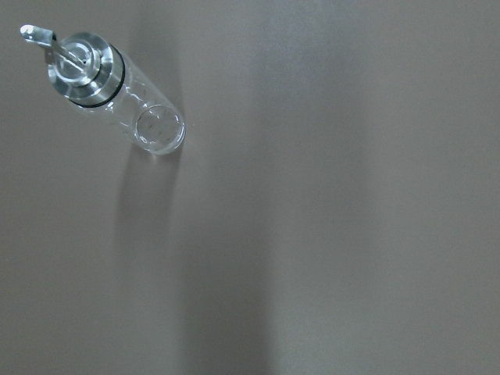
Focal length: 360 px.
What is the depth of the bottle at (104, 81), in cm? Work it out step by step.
Actual size: about 5.7 cm
Endpoints: (78, 110), (128, 56)
Apparent size = sqrt((128 - 78)^2 + (110 - 56)^2) = 74 px
Distance from the camera = focal length * actual size / apparent size = 360 * 5.7 / 74 = 27.7 cm
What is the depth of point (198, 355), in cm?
39.1
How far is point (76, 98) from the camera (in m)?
0.27
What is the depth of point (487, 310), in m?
0.37
